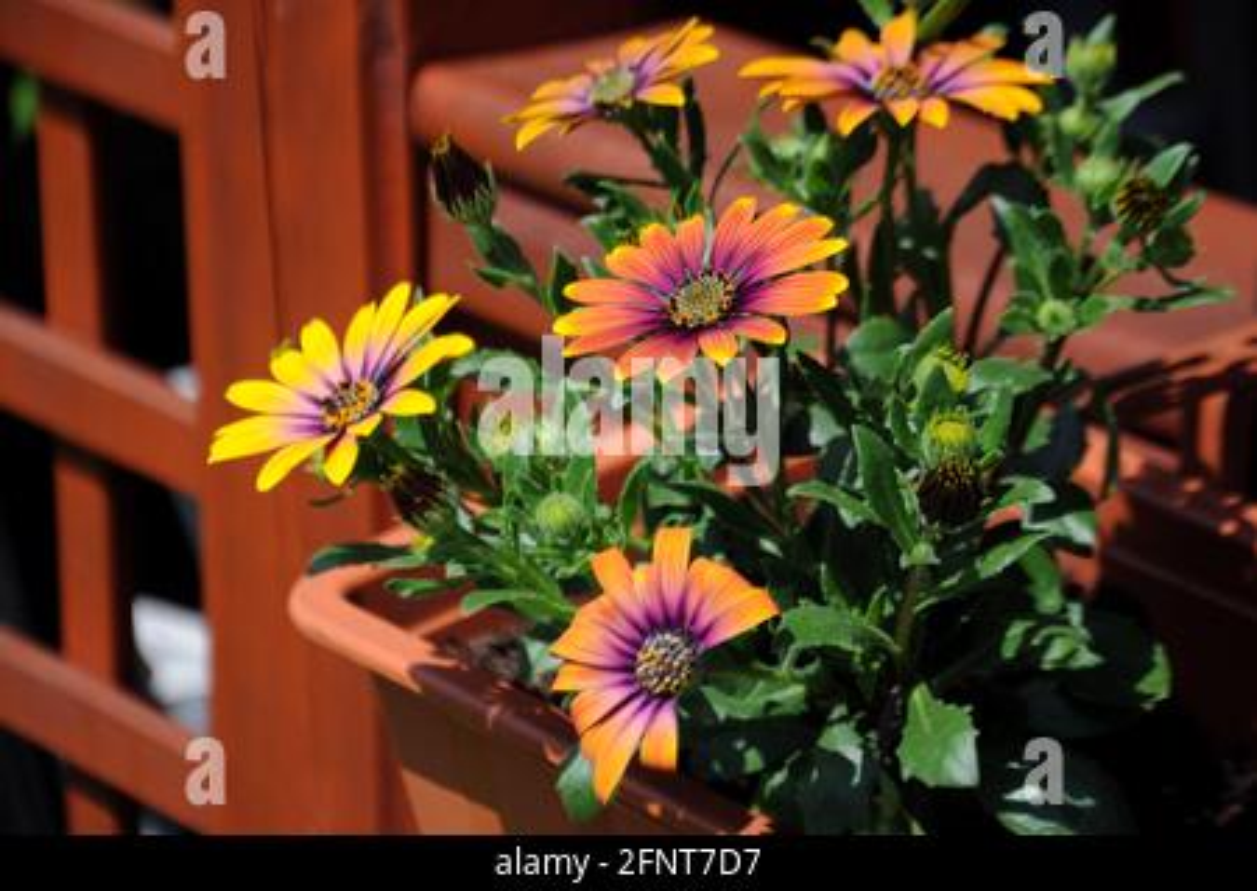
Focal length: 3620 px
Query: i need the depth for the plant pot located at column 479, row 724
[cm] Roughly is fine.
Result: 89 centimetres.
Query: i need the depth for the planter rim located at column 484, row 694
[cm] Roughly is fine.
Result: 89 centimetres.
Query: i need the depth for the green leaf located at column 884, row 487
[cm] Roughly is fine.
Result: 82 centimetres.
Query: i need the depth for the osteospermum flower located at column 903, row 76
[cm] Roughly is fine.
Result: 88 centimetres.
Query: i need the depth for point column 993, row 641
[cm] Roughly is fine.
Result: 88 centimetres.
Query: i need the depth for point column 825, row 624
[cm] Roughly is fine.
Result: 83 centimetres.
